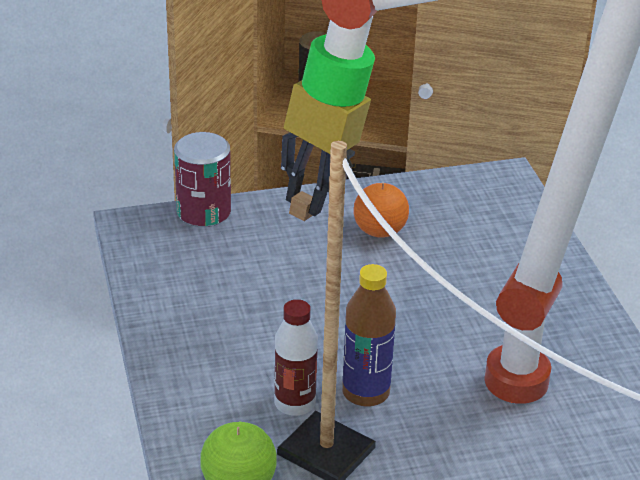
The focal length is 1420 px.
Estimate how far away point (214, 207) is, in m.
1.901
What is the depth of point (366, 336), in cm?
158.8
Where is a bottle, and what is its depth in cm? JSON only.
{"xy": [369, 340], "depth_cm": 159.1}
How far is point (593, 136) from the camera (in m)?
1.434
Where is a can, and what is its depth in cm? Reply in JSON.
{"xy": [203, 179], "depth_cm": 186.9}
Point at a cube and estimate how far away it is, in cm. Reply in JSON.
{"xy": [301, 206], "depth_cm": 167.4}
